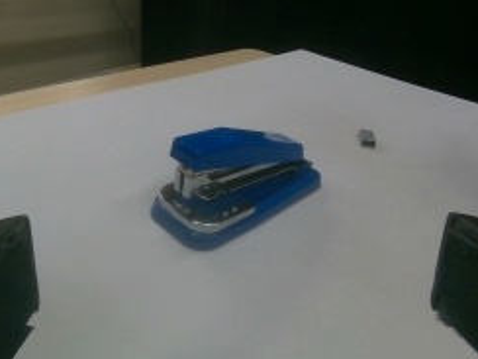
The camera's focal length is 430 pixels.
Longest visible extent of the stapler at x=245, y=175 (cm)?
=> I make the stapler at x=245, y=175 about 10.8cm.
Tell me the width of the stapler at x=245, y=175 in the real world. (in cm)
=> Around 7.2cm across.
distance from camera to the stapler at x=245, y=175 (cm)?
=> The depth is 28.9cm.
